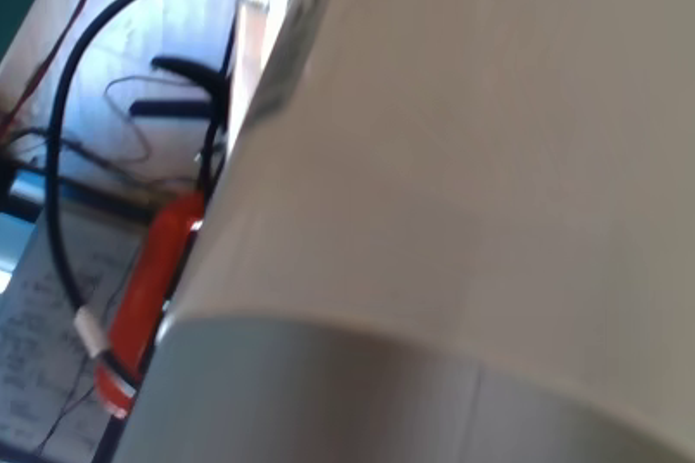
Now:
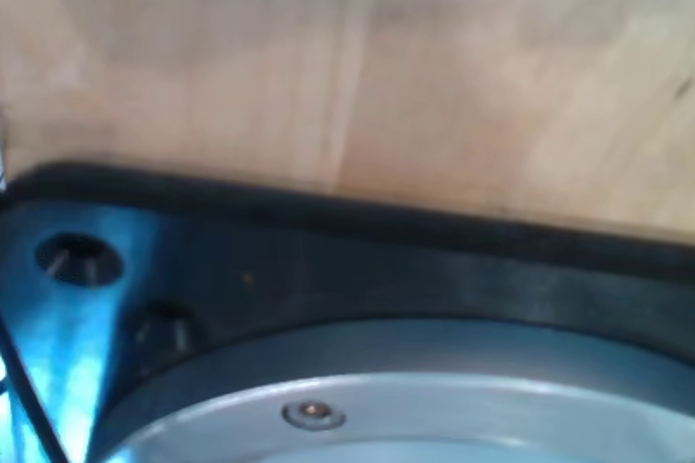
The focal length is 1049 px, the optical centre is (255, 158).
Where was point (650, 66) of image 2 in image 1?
out of view
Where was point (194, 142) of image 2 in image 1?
out of view
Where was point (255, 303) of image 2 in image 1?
out of view
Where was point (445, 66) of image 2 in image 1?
out of view
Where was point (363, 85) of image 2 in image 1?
out of view
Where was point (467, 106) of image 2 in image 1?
out of view
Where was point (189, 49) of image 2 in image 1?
out of view
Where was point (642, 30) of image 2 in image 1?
out of view
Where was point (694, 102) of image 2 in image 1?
out of view
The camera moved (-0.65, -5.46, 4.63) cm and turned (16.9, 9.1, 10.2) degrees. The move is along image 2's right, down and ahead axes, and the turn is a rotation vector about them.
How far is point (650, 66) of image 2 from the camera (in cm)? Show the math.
Same point in image 1: out of view, so can't triangulate
Estimated depth ≈ 10.8 cm
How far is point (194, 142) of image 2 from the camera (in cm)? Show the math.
Same point in image 1: out of view, so can't triangulate
Estimated depth ≈ 12.3 cm
